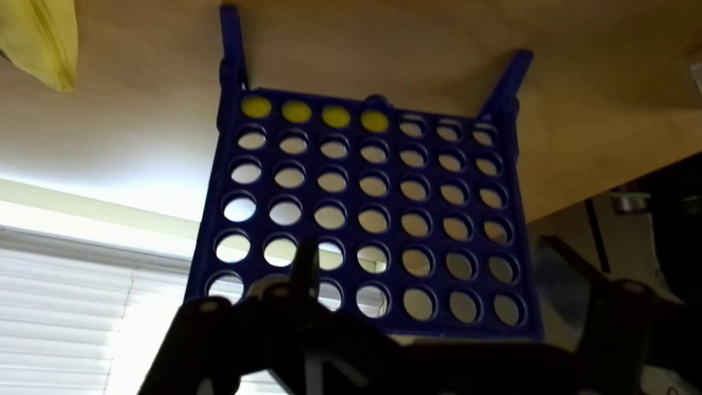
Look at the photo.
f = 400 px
What's the depth to the surface at (597, 140)?
Around 0.49 metres
Is the surface at (614, 162) further away from the camera than the board at pixel (356, 199)? Reply YES or NO.
YES
Seen from the camera, which is farther off, the surface at (434, 69) or the surface at (44, 131)?
The surface at (44, 131)
Camera-wise, the surface at (481, 86) or the surface at (326, 206), which is closer?
The surface at (326, 206)
How far does the surface at (445, 201) lie from the point of view of this shot?
Around 0.34 metres
